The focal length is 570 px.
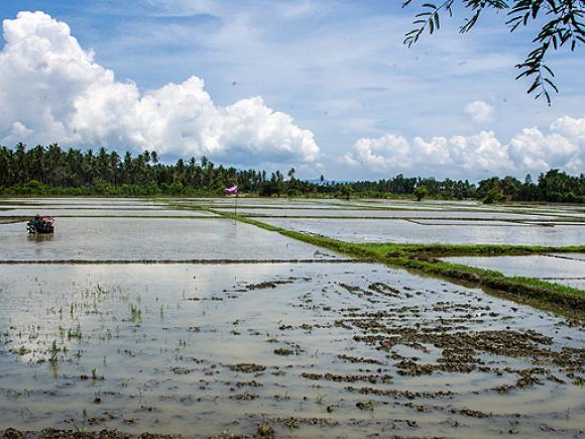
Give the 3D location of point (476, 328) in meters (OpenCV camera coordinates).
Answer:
(2.93, 1.73, 8.85)

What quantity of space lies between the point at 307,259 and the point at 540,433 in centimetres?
1218

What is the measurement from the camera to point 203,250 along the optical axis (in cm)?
1888

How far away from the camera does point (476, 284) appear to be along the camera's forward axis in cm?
1324

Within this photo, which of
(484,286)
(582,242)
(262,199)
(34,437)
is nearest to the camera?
(34,437)

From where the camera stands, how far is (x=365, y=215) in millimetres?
41307

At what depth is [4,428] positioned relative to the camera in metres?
5.14

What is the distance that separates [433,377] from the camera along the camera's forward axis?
6409 millimetres

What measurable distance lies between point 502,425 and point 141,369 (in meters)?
3.98

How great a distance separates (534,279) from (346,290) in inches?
184

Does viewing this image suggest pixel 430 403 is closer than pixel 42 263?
Yes

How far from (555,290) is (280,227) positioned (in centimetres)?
1844

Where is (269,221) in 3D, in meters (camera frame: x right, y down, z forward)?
(-1.32, 0.12, 33.55)

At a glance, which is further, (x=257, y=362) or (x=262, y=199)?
(x=262, y=199)

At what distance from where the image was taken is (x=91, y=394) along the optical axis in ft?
19.3

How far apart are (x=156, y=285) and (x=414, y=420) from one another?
8.20 meters

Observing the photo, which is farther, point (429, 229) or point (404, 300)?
point (429, 229)

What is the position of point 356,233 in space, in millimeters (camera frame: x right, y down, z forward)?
(2990, 661, 26224)

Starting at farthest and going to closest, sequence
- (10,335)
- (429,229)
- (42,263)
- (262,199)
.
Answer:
(262,199) → (429,229) → (42,263) → (10,335)

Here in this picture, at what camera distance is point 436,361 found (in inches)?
275

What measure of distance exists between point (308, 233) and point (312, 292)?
44.9 ft

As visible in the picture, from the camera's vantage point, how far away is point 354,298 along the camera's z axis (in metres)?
11.2

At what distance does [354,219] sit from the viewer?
1449 inches
